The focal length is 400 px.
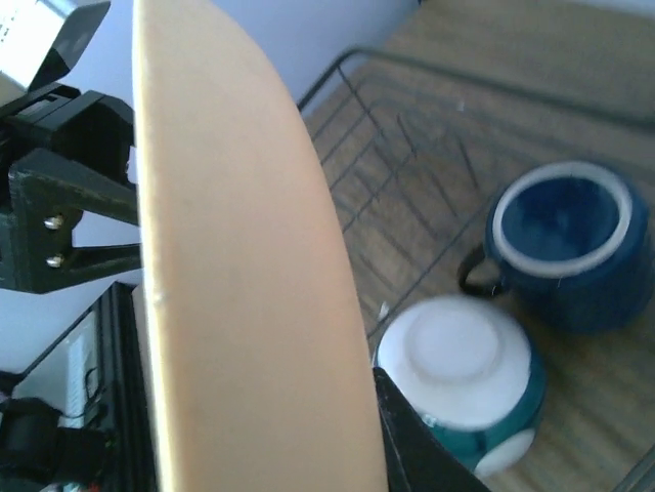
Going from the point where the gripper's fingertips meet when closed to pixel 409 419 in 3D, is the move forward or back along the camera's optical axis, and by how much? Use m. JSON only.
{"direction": "back", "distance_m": 0.030}

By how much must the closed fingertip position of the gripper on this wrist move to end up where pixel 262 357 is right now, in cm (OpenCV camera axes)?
(-1.0, -1.9, -4.0)

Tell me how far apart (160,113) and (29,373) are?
914 millimetres

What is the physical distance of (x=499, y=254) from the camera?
9.47 inches

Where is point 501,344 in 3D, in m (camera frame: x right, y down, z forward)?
(0.106, 0.059, 0.238)

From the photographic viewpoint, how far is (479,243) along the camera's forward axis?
36.6 cm

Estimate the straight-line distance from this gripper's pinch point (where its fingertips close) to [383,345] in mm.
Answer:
183

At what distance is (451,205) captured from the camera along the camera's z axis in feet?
1.31

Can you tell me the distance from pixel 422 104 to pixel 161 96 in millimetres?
473

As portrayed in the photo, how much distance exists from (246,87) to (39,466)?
0.52m

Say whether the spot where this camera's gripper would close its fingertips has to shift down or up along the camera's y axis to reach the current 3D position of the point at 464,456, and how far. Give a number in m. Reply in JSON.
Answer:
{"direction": "down", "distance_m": 0.086}

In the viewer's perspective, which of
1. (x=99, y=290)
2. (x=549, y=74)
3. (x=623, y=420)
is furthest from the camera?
(x=99, y=290)

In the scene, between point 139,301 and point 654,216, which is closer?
point 654,216

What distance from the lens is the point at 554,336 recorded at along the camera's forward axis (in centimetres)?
29.7

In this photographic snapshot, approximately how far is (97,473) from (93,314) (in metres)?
0.32

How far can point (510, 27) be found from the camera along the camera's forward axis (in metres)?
0.46

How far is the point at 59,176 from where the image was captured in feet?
0.53

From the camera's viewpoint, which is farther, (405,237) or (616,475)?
(405,237)

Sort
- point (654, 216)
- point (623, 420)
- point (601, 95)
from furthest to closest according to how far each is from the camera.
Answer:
point (601, 95) > point (654, 216) > point (623, 420)

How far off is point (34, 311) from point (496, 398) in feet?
2.59

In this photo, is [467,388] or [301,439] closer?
[301,439]

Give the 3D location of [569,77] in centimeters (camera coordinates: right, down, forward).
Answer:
(24.1, -16.7, 39.1)

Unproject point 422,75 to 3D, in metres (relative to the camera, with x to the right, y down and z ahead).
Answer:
(0.125, -0.220, 0.513)

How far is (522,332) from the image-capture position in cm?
25.4

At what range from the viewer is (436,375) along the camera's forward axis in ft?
0.77

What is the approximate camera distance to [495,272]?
34.4cm
